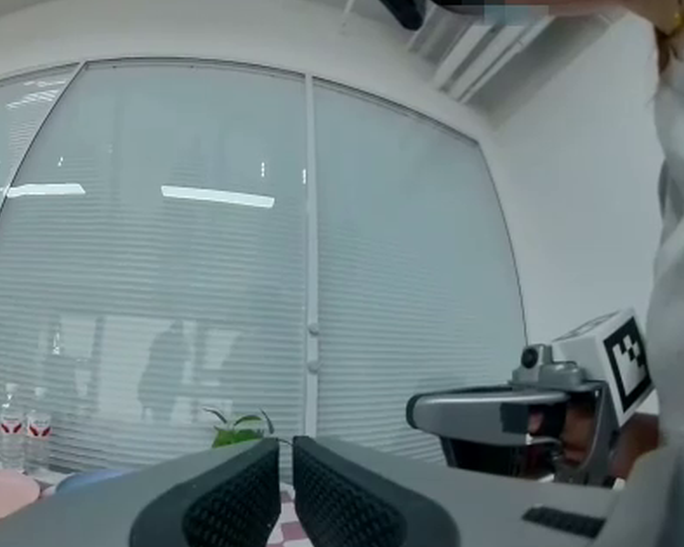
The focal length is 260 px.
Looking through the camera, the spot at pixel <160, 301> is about 583 mm away.
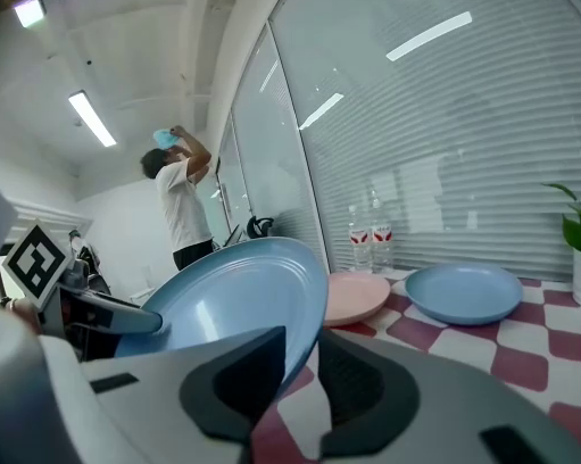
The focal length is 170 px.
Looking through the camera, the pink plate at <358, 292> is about 401 mm away.
